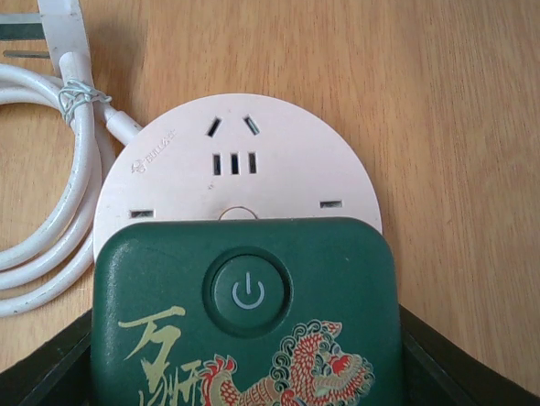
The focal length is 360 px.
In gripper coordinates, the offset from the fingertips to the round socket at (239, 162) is 0.3 cm left, 2.3 cm up and 4.8 cm forward.
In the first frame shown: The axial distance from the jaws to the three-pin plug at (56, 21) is 8.5 cm.
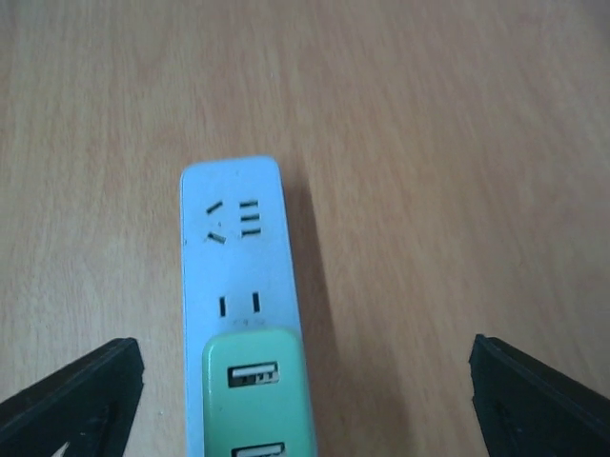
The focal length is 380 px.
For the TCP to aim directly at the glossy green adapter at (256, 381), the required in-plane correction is 1.2 cm left and 0.3 cm down.
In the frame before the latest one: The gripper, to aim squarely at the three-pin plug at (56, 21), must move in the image up.
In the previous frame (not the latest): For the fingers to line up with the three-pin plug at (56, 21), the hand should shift 7.7 cm left.
